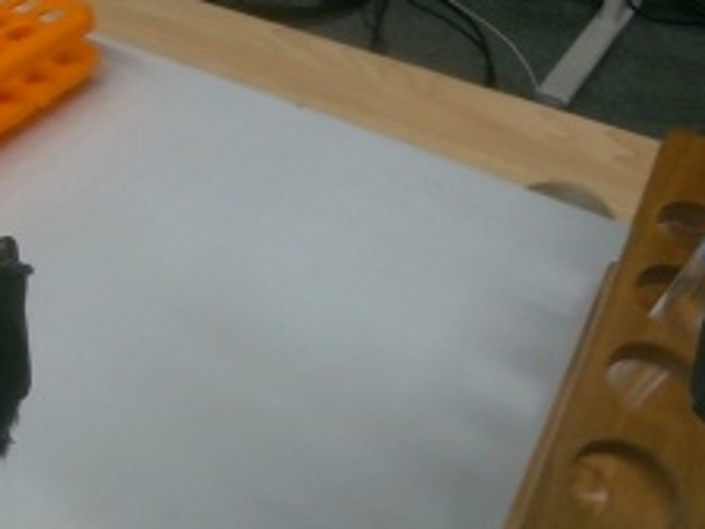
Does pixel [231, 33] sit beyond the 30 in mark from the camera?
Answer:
No
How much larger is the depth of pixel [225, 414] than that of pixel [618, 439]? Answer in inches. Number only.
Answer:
3.8
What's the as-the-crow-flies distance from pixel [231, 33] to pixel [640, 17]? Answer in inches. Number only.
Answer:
57.6
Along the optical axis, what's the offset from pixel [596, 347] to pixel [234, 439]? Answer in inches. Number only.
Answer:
2.8
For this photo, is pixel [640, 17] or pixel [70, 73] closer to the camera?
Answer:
pixel [70, 73]
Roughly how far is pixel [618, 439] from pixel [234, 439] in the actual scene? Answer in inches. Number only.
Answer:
5.5
